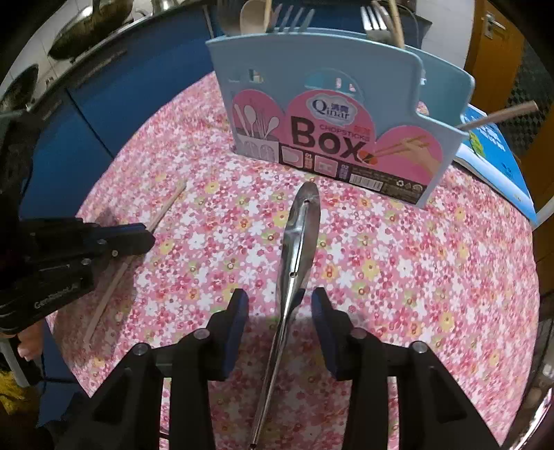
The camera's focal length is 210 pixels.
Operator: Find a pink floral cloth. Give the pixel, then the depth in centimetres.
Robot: (433, 260), 12 cm
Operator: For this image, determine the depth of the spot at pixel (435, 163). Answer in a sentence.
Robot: The range from the camera to the spot at pixel (435, 163) is 11 cm.
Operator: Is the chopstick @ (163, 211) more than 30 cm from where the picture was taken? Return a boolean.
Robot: False
